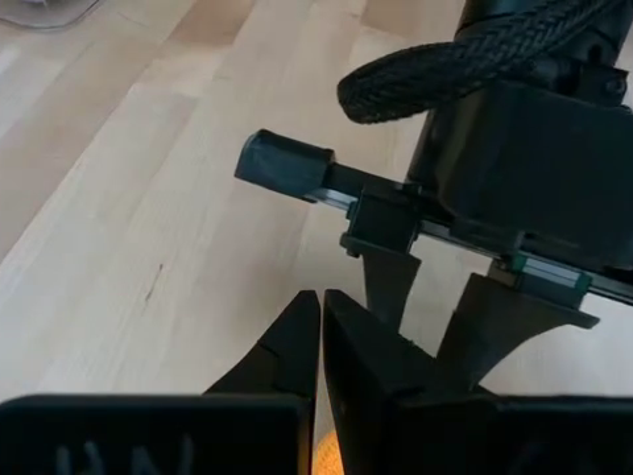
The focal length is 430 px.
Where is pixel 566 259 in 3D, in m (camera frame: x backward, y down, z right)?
(-0.159, 0.008, 0.088)

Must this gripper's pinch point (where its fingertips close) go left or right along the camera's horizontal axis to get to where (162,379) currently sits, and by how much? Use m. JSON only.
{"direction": "left", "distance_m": 0.071}

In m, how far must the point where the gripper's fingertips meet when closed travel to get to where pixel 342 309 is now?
0.019

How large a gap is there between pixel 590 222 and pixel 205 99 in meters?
0.256

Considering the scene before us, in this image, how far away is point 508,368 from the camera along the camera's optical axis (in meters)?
0.233

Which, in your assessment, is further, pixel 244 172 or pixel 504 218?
pixel 244 172

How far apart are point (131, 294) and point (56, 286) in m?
0.037

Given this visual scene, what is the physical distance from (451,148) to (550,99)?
25mm

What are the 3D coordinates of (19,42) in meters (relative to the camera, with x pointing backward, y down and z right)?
(-0.288, -0.140, -0.214)

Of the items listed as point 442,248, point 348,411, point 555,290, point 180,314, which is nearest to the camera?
point 348,411

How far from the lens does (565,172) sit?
0.107m

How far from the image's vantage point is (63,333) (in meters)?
0.189

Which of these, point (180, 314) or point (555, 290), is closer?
point (555, 290)

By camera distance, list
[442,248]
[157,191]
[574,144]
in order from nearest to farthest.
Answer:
[574,144] → [157,191] → [442,248]

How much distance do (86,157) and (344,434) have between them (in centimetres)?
23.4

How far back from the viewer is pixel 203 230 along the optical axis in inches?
9.33

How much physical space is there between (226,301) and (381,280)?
8.6 centimetres

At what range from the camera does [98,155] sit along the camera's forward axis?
0.249m

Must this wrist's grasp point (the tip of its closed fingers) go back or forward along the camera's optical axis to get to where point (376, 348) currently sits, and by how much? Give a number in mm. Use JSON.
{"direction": "back", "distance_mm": 36}

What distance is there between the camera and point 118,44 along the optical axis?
310mm

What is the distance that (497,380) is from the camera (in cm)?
22.8

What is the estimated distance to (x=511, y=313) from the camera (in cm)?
16.4

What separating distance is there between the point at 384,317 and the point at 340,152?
0.494 ft

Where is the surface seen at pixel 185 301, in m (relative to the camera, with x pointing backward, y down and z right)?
(-0.212, 0.032, -0.067)

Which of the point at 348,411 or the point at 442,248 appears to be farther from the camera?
the point at 442,248

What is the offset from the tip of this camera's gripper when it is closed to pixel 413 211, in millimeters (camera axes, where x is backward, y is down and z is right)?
(-56, -30, 36)

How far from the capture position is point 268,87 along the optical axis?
12.56 inches
